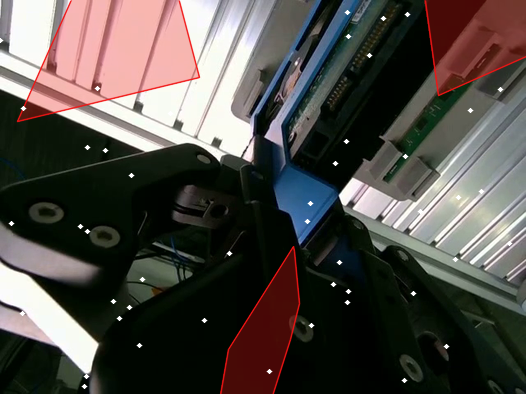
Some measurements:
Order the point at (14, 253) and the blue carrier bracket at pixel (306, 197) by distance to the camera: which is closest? the point at (14, 253)
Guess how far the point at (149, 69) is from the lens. Depth: 28.8 cm.
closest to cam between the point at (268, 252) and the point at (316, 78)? The point at (268, 252), it seems.
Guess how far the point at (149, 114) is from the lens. About 30.9 cm.
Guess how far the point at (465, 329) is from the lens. I'd say 9.2 cm.
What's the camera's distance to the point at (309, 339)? 6.3 cm, roughly.
